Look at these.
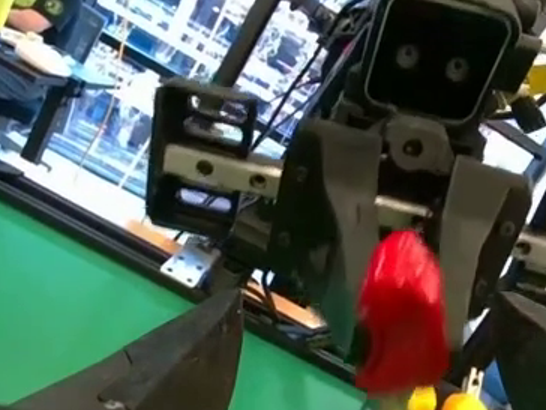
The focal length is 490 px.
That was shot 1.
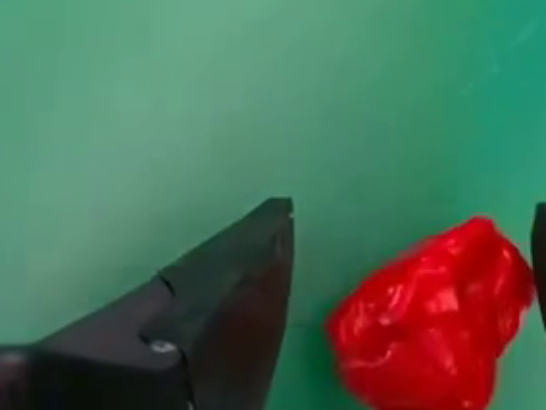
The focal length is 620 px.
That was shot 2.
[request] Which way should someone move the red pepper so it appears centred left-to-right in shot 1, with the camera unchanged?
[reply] left
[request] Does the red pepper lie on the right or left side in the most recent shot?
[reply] right
